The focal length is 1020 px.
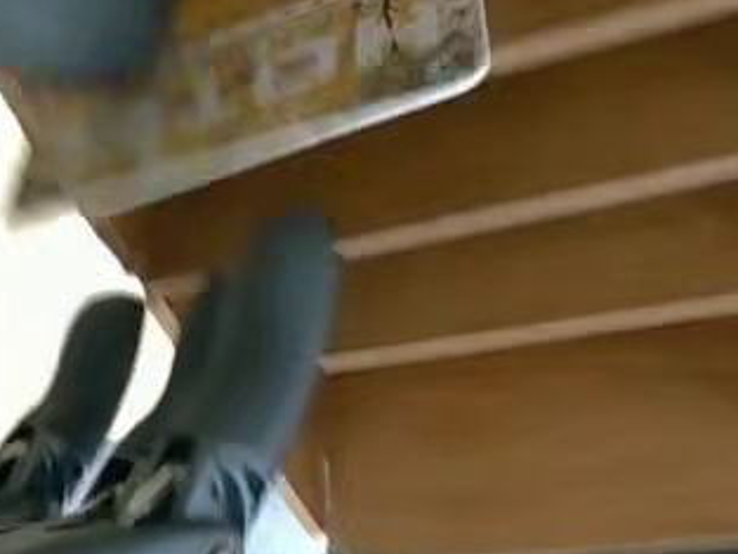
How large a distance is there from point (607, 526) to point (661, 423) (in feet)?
0.073

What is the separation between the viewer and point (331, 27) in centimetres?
10.5

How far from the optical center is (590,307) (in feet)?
0.557

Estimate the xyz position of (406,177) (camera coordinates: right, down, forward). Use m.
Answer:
(0.005, -0.015, 0.155)

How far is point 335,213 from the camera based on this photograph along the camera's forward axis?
0.156 meters

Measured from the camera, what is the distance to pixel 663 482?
7.90 inches

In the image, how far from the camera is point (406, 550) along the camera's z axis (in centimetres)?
20.7

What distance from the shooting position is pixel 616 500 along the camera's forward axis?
0.662 ft

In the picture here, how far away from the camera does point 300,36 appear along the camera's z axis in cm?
10.6

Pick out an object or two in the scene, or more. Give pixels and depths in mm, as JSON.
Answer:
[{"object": "room key", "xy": [265, 45], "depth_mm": 107}]

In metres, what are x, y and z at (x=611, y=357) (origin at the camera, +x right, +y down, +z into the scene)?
(0.046, 0.016, 0.214)

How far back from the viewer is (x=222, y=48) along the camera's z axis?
109mm
